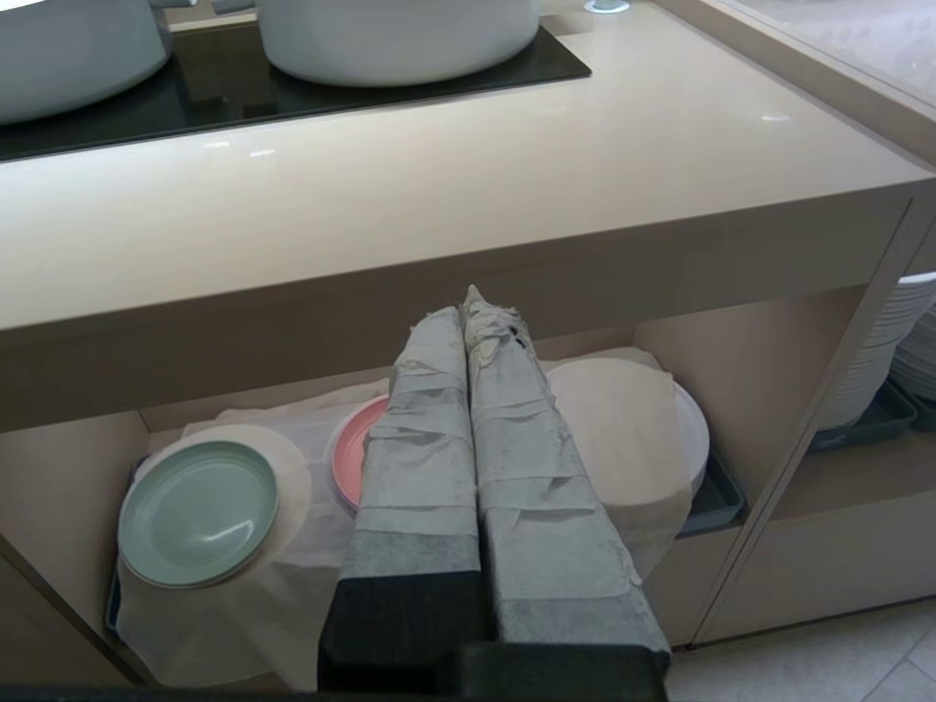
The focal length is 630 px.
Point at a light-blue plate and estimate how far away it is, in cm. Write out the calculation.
Location: (199, 507)
Edge pixels: (120, 514), (275, 514)
Span in the image = 275 - 120 = 155 px
True span ≈ 19.0 cm
Distance = focal length * true span / span in the image = 630 * 19.0 / 155 = 77.2 cm
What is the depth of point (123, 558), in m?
0.715
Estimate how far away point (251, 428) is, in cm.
87.7
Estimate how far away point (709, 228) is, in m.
0.440
